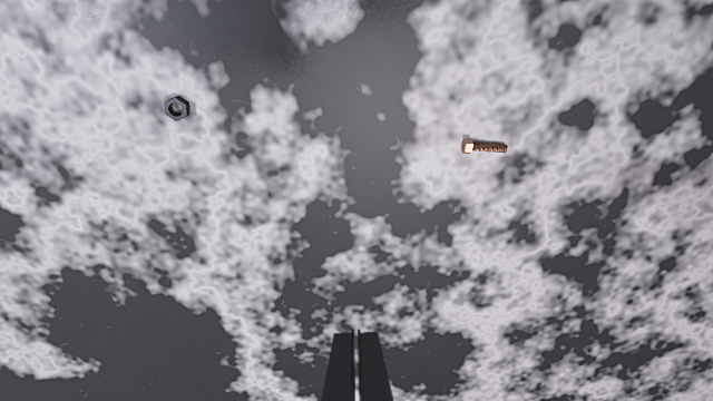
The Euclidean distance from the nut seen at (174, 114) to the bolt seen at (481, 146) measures 195 millimetres.
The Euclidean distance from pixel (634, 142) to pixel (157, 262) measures 344 millimetres.
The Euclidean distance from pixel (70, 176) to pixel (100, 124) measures 46 millimetres.
